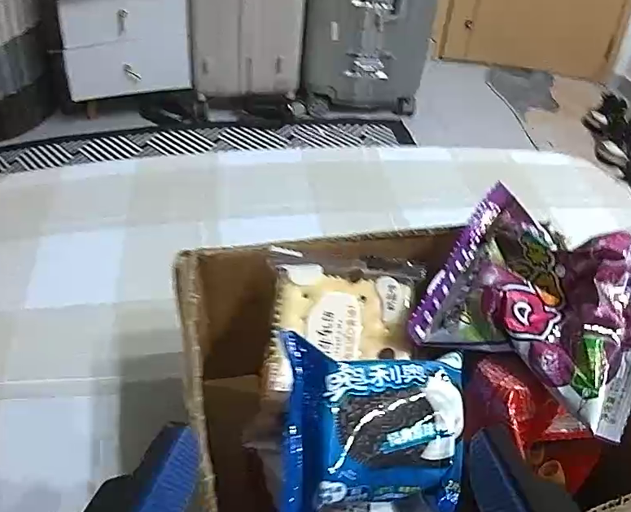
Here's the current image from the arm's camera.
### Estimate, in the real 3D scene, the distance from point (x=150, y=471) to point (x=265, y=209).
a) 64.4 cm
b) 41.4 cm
b

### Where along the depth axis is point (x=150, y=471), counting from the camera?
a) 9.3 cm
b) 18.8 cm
a

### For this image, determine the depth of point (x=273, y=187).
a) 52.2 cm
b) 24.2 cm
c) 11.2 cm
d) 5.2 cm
a

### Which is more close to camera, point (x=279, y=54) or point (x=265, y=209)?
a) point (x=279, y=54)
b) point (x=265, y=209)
b

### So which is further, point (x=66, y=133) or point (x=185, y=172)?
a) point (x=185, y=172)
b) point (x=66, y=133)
b

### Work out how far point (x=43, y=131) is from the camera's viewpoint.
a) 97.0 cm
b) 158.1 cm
b

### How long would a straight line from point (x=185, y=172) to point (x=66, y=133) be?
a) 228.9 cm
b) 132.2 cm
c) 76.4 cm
b

